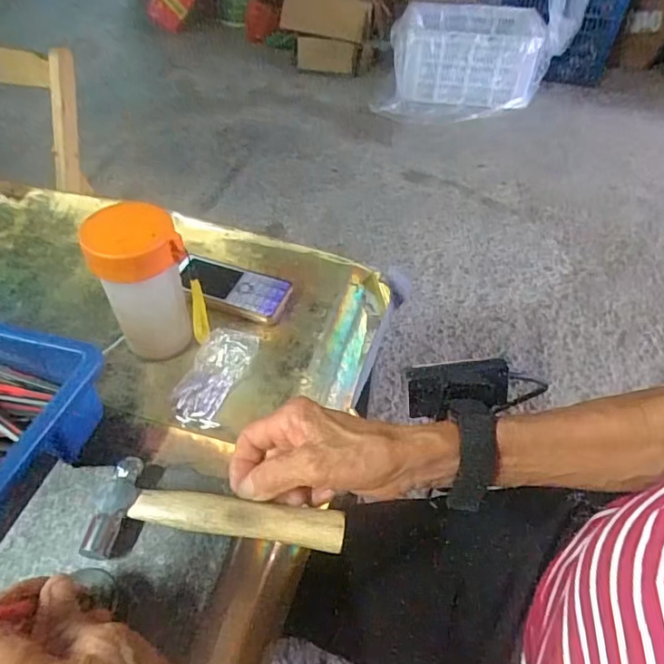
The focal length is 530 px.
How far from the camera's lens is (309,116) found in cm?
200.6

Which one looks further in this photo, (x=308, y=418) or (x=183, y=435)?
(x=183, y=435)

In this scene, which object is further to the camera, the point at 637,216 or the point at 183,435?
the point at 637,216

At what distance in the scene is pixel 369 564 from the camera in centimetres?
44.9

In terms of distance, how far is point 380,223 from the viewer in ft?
5.09

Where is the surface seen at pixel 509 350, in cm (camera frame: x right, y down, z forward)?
(41.8, 4.4, 125.0)

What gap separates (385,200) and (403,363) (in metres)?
0.64

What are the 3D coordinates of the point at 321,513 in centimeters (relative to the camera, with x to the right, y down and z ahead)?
(-0.6, 11.1, 32.3)

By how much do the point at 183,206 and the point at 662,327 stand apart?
1.34m

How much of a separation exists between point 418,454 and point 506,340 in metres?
1.03

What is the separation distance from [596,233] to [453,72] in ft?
3.01

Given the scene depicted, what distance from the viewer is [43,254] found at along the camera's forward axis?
1.911ft

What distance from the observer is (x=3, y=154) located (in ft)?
6.16

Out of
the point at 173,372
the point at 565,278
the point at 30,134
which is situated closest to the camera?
the point at 173,372

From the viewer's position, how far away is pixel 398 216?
5.206 feet

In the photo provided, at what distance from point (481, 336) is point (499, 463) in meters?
0.98

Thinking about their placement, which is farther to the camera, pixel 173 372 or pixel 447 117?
pixel 447 117

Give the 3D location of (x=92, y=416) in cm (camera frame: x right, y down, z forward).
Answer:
(-18.4, 6.5, 40.7)

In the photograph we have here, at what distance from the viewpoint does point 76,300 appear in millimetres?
541

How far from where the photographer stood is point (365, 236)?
1.53m

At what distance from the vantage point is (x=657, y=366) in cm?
120.5

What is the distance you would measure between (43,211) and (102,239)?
292 mm

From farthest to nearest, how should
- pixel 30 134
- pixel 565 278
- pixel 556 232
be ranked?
1. pixel 30 134
2. pixel 556 232
3. pixel 565 278
